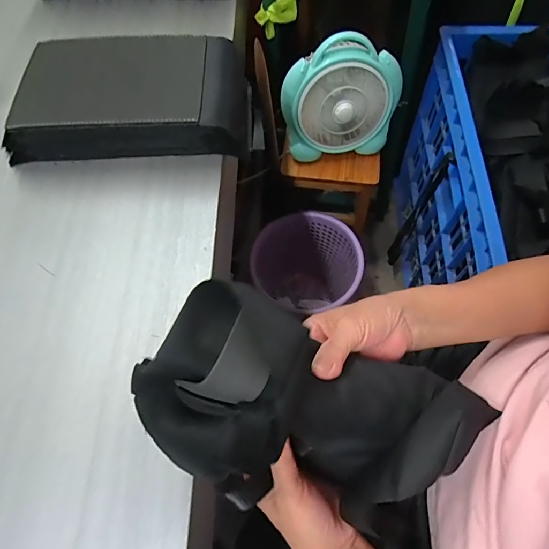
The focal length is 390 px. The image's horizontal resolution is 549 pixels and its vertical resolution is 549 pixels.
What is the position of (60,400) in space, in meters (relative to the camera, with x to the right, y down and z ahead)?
(-0.205, 0.121, 0.386)

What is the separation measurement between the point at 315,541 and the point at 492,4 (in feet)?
3.325

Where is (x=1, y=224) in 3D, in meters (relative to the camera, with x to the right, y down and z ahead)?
(-0.322, -0.059, 0.477)

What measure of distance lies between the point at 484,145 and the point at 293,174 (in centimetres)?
38.7

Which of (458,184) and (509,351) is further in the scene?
(458,184)

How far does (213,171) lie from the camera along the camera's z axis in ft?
1.618

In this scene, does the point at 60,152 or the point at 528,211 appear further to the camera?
the point at 528,211

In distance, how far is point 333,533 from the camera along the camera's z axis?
1.027 feet

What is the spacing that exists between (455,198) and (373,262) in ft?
1.516

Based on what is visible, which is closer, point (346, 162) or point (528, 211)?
point (528, 211)

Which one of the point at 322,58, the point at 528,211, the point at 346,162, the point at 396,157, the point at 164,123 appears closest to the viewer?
the point at 164,123

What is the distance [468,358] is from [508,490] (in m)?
0.155

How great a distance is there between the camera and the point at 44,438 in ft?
1.210

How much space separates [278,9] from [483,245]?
1.875 ft

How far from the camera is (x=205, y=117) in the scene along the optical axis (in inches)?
17.63

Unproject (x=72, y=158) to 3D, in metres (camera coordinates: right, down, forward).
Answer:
(-0.254, -0.145, 0.502)

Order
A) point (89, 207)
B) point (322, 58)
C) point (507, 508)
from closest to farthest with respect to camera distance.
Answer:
point (507, 508) → point (89, 207) → point (322, 58)

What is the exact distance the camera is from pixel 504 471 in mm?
305

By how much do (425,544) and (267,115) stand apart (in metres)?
0.705

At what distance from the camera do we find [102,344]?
40.9 cm

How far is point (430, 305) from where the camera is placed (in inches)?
14.23

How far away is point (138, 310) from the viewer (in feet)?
1.382

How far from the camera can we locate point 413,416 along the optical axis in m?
0.307
